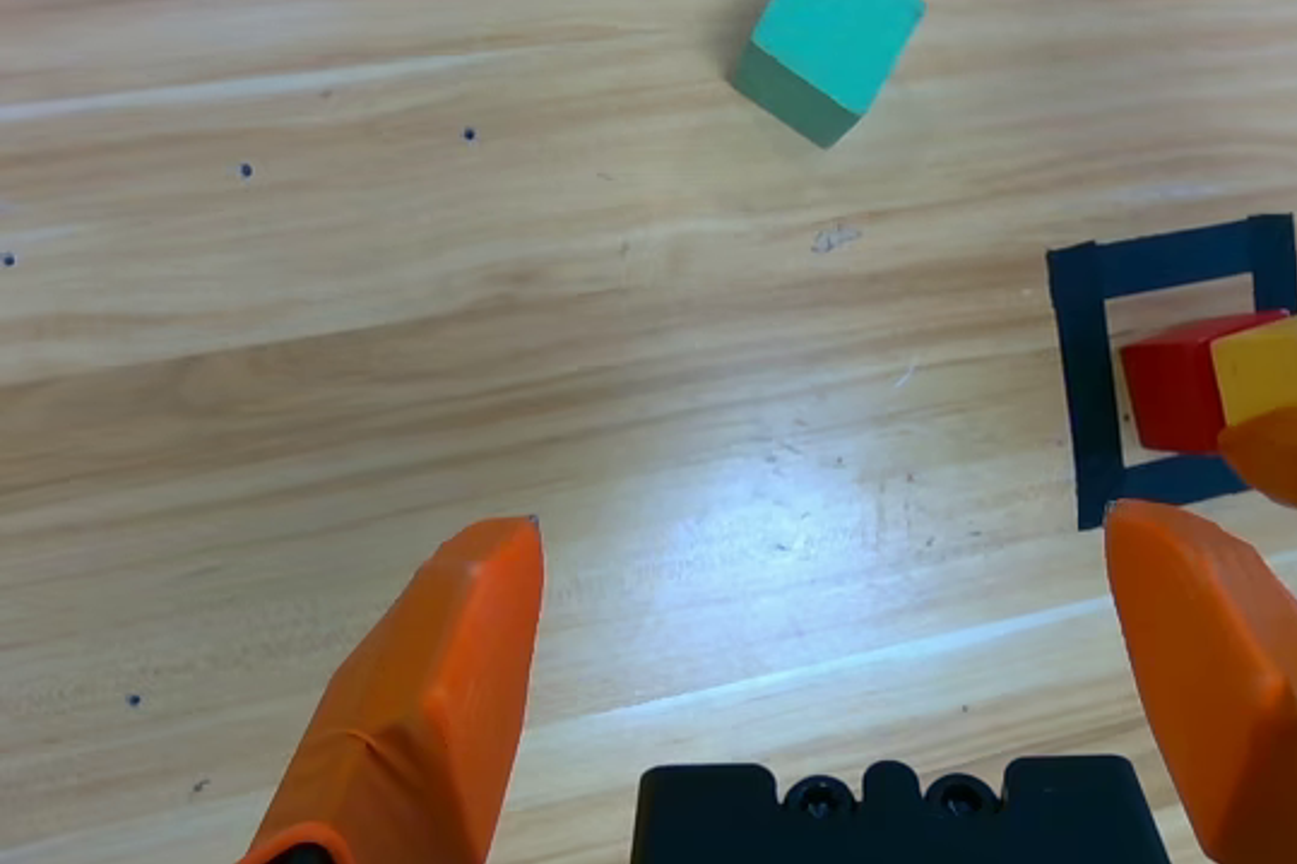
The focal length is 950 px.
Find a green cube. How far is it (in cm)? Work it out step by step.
Position in the image: (836, 25)
Opposite edges: (770, 5), (886, 74)
Size in pixels = sqrt((886 - 770)^2 + (74 - 5)^2) = 135 px
True size: about 3.9 cm
Distance from the camera = focal length * true size / size in pixels = 950 * 3.9 / 135 = 27.4 cm
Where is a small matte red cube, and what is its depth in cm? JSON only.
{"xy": [1168, 369], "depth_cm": 32.6}
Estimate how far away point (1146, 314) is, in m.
0.348
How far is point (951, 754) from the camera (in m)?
0.352
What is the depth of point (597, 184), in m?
0.305
